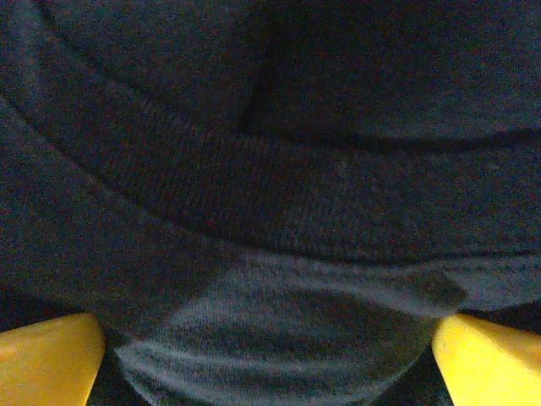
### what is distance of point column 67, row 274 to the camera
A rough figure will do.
around 8 cm

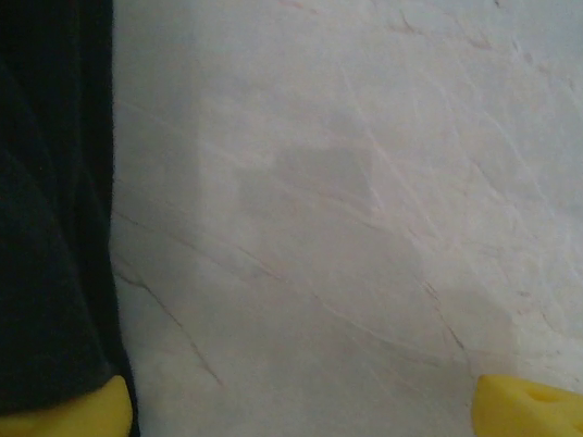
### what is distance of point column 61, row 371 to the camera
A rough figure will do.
around 8 cm

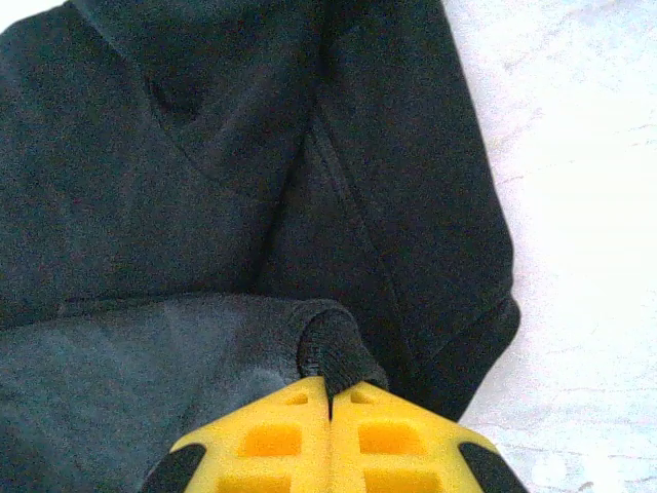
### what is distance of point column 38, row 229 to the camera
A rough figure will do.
around 20 cm

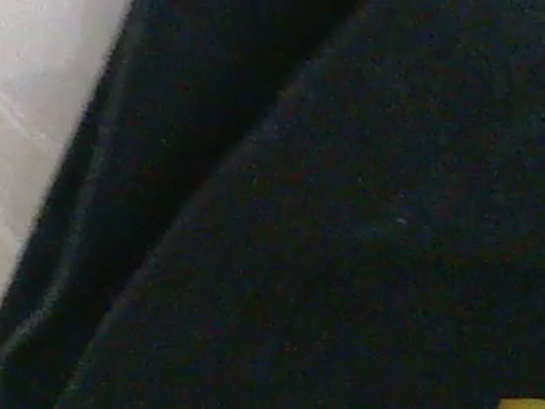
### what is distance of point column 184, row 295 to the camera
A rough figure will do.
around 10 cm

